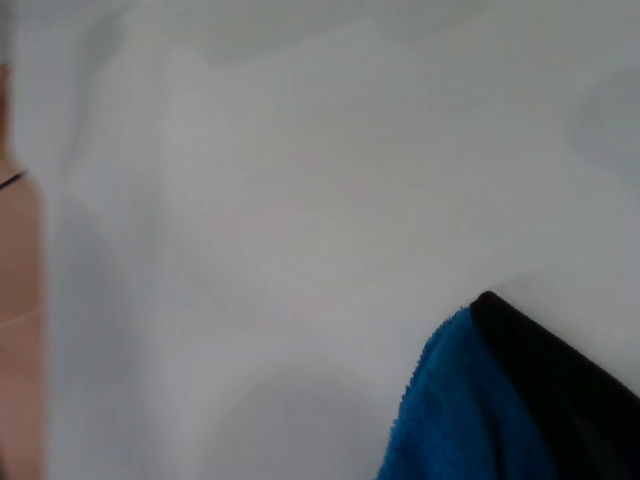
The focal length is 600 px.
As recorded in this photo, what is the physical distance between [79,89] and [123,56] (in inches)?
1.14

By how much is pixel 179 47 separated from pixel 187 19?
15 mm

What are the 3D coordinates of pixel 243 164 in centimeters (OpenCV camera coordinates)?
(-3.5, -3.2, 25.3)

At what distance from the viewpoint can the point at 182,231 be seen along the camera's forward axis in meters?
0.255

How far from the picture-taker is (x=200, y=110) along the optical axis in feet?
0.891

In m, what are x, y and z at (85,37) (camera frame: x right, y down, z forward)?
(-0.126, -0.106, 0.319)

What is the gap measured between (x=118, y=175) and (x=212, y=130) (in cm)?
5.1

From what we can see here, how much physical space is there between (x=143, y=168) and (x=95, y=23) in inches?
3.92

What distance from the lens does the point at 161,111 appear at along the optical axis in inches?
11.06

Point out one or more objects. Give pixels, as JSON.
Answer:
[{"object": "rag", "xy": [469, 410]}]

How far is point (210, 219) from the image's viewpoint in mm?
251

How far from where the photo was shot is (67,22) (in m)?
0.329

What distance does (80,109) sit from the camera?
30.4 cm

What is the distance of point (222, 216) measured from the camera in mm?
249

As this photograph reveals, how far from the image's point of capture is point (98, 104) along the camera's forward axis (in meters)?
0.299
